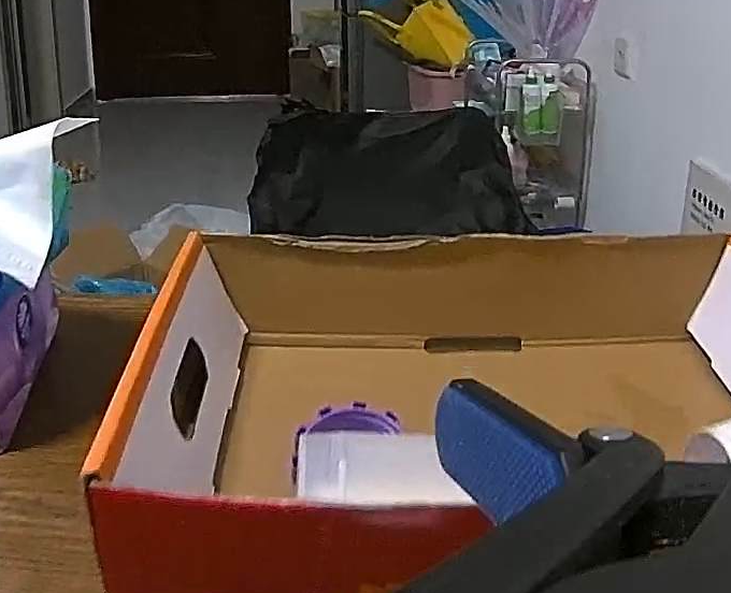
Depth check: which is nearer the camera, the surface at column 659, row 580 or the surface at column 360, row 344?

surface at column 659, row 580

Depth check: which is nearer the camera, the surface at column 602, row 576 or the surface at column 30, row 183?

surface at column 602, row 576

Depth check: which is nearer the camera, the surface at column 389, row 350 or the surface at column 111, row 23?

surface at column 389, row 350

